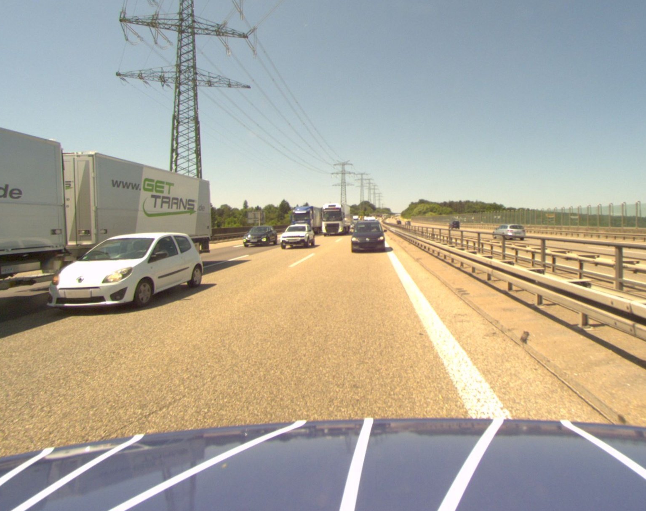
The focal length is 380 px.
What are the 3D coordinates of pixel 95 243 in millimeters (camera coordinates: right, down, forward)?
(-5678, -356, 10562)

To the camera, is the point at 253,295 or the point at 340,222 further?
the point at 340,222

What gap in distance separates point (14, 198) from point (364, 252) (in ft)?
48.3

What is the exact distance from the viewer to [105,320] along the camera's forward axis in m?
7.87

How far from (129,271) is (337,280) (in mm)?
5296

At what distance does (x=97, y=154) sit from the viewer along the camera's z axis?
10.7 meters

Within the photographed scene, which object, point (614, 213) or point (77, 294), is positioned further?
point (614, 213)

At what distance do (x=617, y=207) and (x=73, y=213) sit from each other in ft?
140

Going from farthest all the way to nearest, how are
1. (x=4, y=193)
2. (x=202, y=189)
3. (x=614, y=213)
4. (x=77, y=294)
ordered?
(x=614, y=213) > (x=202, y=189) > (x=4, y=193) > (x=77, y=294)

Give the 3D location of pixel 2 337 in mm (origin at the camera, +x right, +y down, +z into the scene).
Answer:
(-5139, 1303, 7069)

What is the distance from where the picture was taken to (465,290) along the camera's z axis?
8.52 meters

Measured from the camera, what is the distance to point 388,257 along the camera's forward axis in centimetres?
1773

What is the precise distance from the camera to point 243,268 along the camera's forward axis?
16.0 metres

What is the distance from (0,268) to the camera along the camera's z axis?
8806 millimetres

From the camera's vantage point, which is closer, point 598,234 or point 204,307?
point 204,307

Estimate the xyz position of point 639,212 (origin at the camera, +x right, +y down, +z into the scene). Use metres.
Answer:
(28.79, -3.80, 31.37)

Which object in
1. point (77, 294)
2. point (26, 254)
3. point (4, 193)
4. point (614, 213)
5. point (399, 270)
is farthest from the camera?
point (614, 213)

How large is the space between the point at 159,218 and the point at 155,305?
6.02 metres

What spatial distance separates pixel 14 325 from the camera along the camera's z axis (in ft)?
26.0

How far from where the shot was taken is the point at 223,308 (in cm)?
825

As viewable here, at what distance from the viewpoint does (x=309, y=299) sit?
8706 mm

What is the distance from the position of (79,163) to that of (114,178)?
929 millimetres

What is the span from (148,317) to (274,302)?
2.36 metres
